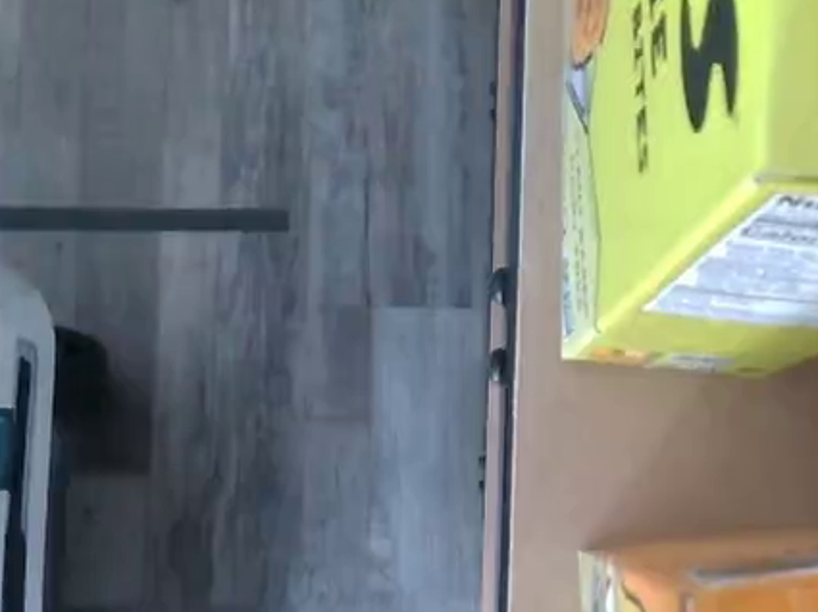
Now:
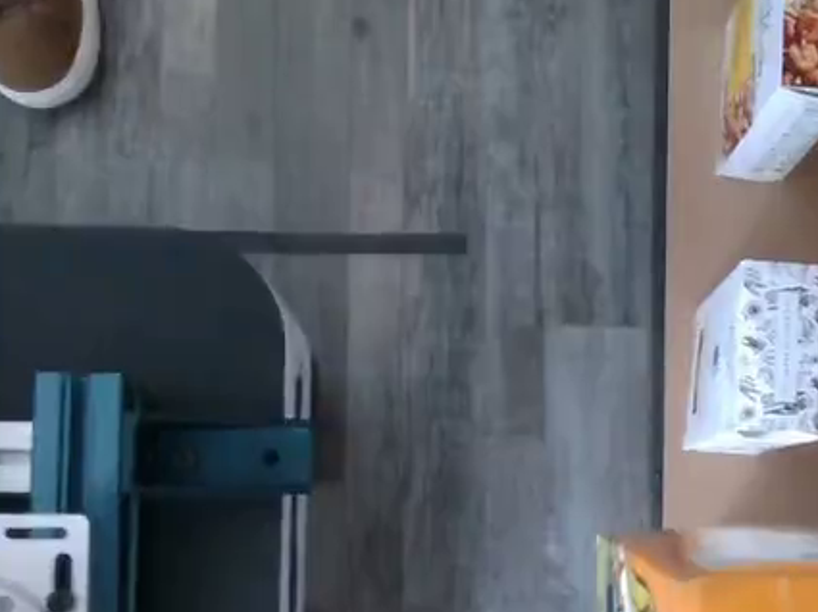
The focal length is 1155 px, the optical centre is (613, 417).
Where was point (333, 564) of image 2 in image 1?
[138, 559]
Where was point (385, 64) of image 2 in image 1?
[204, 27]
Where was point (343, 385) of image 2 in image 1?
[152, 369]
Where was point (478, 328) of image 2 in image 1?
[299, 308]
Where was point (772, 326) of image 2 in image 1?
hidden
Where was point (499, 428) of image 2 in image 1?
[321, 415]
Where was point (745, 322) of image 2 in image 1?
hidden
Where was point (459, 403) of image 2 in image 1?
[277, 388]
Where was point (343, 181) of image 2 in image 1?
[155, 152]
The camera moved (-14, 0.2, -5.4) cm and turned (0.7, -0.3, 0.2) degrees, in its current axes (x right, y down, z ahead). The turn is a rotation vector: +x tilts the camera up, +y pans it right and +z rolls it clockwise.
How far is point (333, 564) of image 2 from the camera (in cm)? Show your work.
Same point in image 1: (138, 559)
Lens distortion: small
With the camera's turn undone = (138, 559) rotated by (-0.7, 0.3, -0.2) degrees = (145, 575)
Parallax in x = 145 - 333 = -188 px
Pixels from centre = 145 - 613 = -468 px
Depth = (focal length * move right - pixels from centre * move ahead) / parallax = (1155 * (-14) - (-468) * (-5.4)) / (-188) = (-16170 - 2527.2) / (-188) = -18697.2 / (-188) = 99.5 cm
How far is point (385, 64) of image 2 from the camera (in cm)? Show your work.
Same point in image 1: (204, 27)
Lens distortion: small
With the camera's turn undone = (204, 27) rotated by (-0.7, 0.3, -0.2) degrees = (211, 45)
Parallax in x = 211 - 385 = -174 px
Pixels from centre = 211 - 613 = -402 px
Depth = (focal length * move right - pixels from centre * move ahead) / parallax = (1155 * (-14) - (-402) * (-5.4)) / (-174) = (-16170 - 2170.8) / (-174) = -18340.8 / (-174) = 105.4 cm
